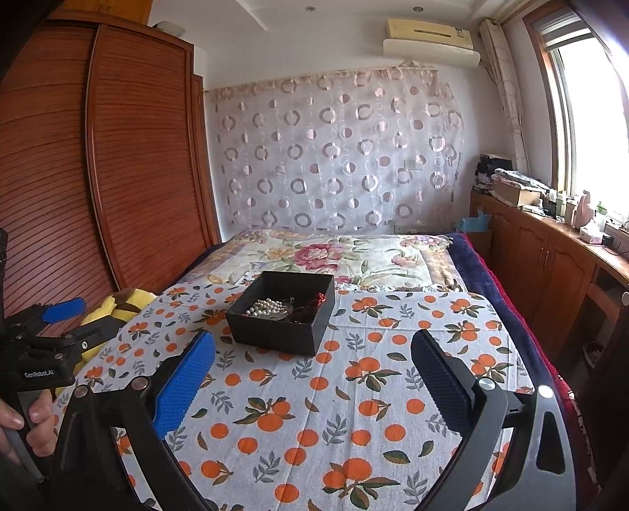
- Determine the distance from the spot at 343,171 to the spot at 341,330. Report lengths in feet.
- I get 6.3 feet.
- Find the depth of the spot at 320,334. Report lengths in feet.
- I'd say 1.1 feet.
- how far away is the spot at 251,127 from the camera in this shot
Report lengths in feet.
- It's 6.4 feet away.
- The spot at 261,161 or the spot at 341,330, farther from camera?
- That would be the spot at 261,161.
